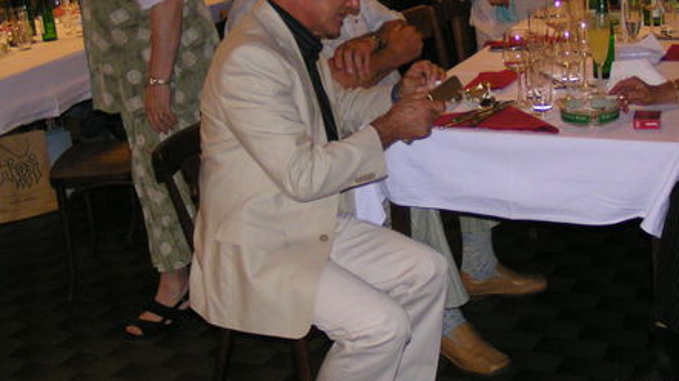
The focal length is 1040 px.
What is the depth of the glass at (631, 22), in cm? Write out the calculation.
Edges: (629, 2), (629, 41)
Actual span ~ 12.1 cm
Apparent span = 41 - 2 = 39 px
Distance from the camera = focal length * actual span / apparent span = 1040 * 12.1 / 39 = 322.7 cm
